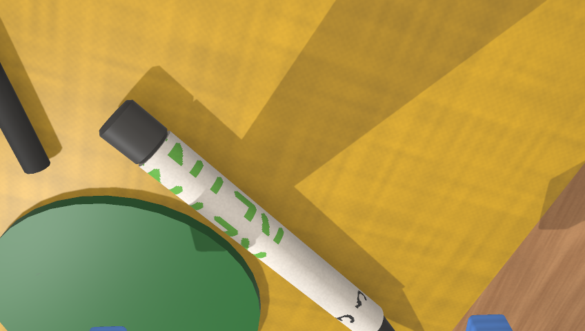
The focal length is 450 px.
Guess how far the coaster at 121,270 is from the lens.
0.145 meters

Can you tell how far the marker at 238,215 is from the camera?
0.124 meters

What's the length of the vector from the marker at 238,215 to the coaster at 121,270?
0.050 meters

Depth comparison between the spot at 527,278 and the spot at 410,123: which is farther?
the spot at 527,278

